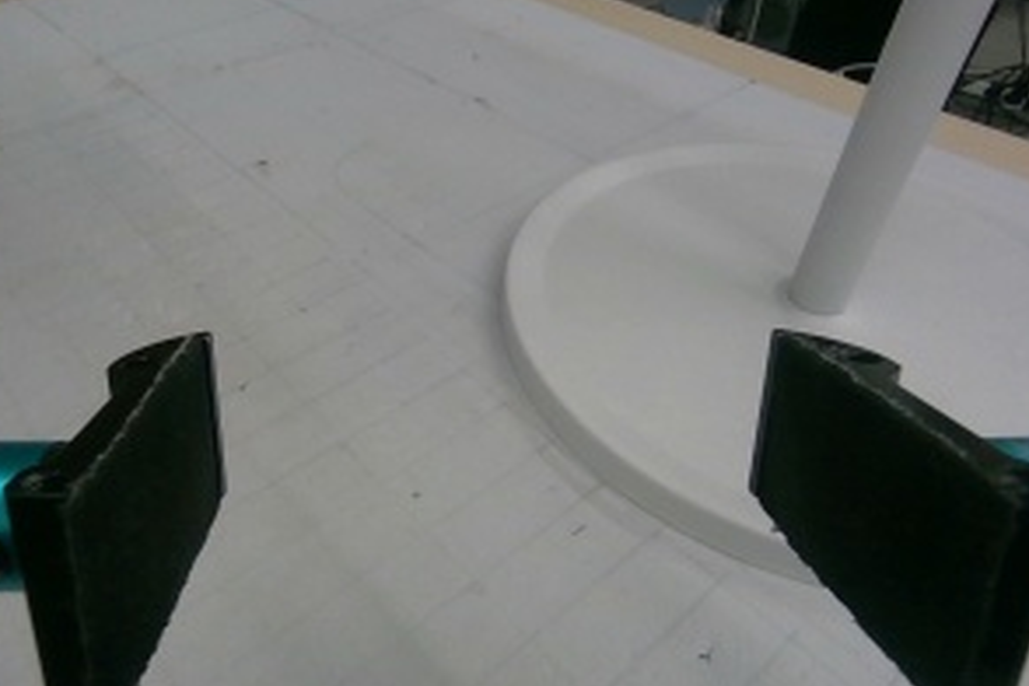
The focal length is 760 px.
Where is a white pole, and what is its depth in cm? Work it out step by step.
Pixel: (918, 40)
Opposite edges: (865, 97), (928, 127)
Span in the image = √((928 - 865)² + (127 - 97)²) = 70 px
Actual span ≈ 1.8 cm
Distance = focal length · actual span / span in the image = 760 · 1.8 / 70 = 19.5 cm
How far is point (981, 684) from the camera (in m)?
0.069
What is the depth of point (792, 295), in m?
0.246
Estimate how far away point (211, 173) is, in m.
0.342
